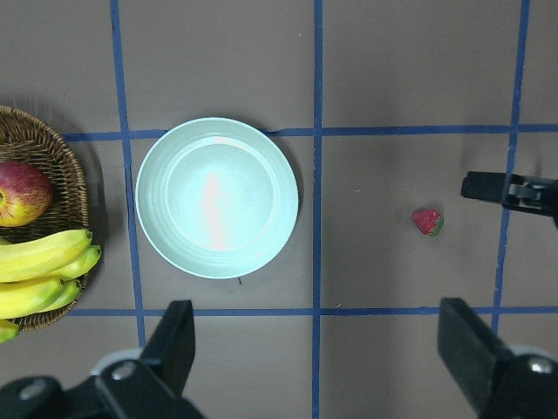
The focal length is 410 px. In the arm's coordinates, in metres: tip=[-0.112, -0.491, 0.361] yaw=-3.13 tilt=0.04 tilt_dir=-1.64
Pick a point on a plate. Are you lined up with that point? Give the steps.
Plate: at (218, 192)
Spot straight below the gripper: (300, 190)
Offset right in the picture ≈ -0.103 m
Offset up in the picture ≈ 0.000 m
Picture right, in the arm's axes = (cos(yaw), sin(yaw)) = (cos(-3.13), sin(-3.13)) = (-1.000, -0.012)
Picture up, in the arm's axes = (-sin(yaw), cos(yaw)) = (0.012, -1.000)
Move = offset right × picture right + offset up × picture up = -0.103 × (-1.000, -0.012) + 0.000 × (0.012, -1.000) = (0.103, 0.001) m
Goal = tip + move = (-0.112, -0.491) + (0.103, 0.001) = (-0.009, -0.490) m
Distance to move = √(0.103² + 0.001²) = 0.103 m
Lined up (within 0.02 m)? 0.103 ≥ 0.02, so no
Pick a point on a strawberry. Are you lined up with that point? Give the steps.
Strawberry: at (429, 220)
Spot straight below the gripper: (300, 190)
Offset right in the picture ≈ 0.153 m
Offset up in the picture ≈ -0.035 m
Picture right, in the arm's axes = (cos(yaw), sin(yaw)) = (cos(-3.13), sin(-3.13)) = (-1.000, -0.012)
Picture up, in the arm's axes = (-sin(yaw), cos(yaw)) = (0.012, -1.000)
Move = offset right × picture right + offset up × picture up = 0.153 × (-1.000, -0.012) + (-0.035) × (0.012, -1.000) = (-0.153, 0.033) m
Goal = tip + move = (-0.112, -0.491) + (-0.153, 0.033) = (-0.265, -0.458) m
Distance to move = √((-0.153)² + 0.033²) = 0.157 m
Lined up (within 0.02 m)? 0.157 ≥ 0.02, so no
